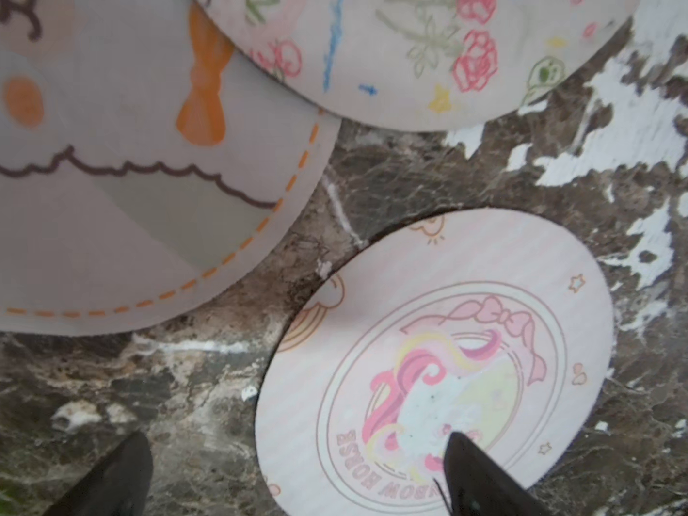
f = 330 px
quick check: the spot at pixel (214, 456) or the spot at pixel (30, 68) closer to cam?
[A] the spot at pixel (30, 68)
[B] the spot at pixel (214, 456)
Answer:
A
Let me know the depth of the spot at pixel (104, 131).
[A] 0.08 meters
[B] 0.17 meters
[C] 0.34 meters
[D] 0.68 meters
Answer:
A
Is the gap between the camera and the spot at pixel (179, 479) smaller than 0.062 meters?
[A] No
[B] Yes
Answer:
A
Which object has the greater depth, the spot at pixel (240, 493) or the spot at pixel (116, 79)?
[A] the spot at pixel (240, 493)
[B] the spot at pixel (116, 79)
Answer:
A
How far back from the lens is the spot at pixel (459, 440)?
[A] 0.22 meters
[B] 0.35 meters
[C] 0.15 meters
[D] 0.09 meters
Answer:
D
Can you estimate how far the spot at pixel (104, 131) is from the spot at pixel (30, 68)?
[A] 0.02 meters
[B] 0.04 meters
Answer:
A
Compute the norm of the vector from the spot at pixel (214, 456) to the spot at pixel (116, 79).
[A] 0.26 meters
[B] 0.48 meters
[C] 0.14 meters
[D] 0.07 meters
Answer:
C
